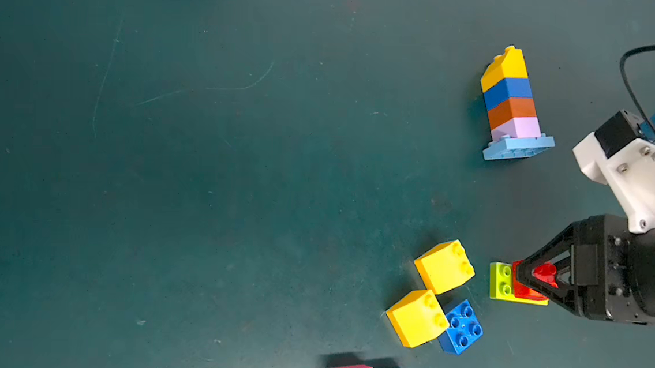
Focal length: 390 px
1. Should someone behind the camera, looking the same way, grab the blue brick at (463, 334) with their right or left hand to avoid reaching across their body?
right
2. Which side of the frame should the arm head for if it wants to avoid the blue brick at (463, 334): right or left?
left
